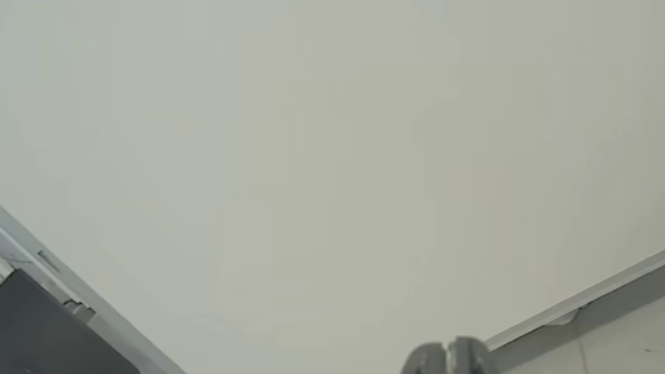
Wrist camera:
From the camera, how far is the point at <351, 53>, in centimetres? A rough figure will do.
66
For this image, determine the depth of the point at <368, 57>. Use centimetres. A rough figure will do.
66
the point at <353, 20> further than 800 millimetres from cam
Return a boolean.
False
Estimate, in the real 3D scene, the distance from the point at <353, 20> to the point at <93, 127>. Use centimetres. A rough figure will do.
30
